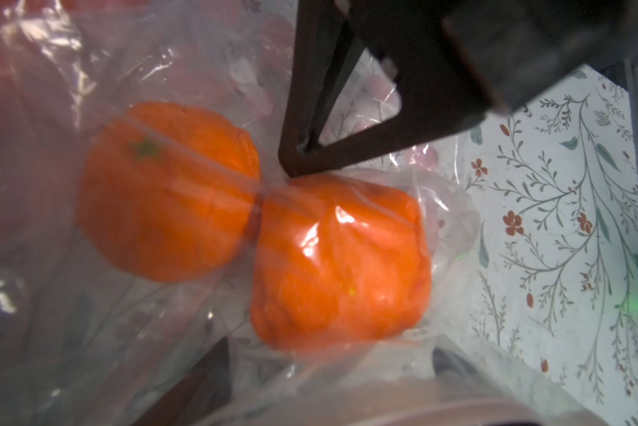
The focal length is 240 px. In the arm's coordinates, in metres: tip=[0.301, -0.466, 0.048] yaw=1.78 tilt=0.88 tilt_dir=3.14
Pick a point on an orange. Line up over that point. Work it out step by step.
Orange: pixel (341, 284)
Where the gripper would land: (319, 340)
Offset right in the picture ≈ -0.003 m
Offset up in the picture ≈ 0.021 m
Picture right, in the arm's axes = (cos(yaw), sin(yaw)) = (cos(1.78), sin(1.78)) = (-0.208, 0.978)
Picture up, in the arm's axes = (-sin(yaw), cos(yaw)) = (-0.978, -0.208)
Move = offset right × picture right + offset up × picture up = -0.003 × (-0.208, 0.978) + 0.021 × (-0.978, -0.208) = (-0.020, -0.007) m
New position = tip + move = (0.301, -0.466) + (-0.020, -0.007) = (0.281, -0.473) m
Distance to move = √((-0.020)² + (-0.007)²) = 0.021 m
Lined up to begin with (within 0.02 m)? 0.021 ≥ 0.02, so no
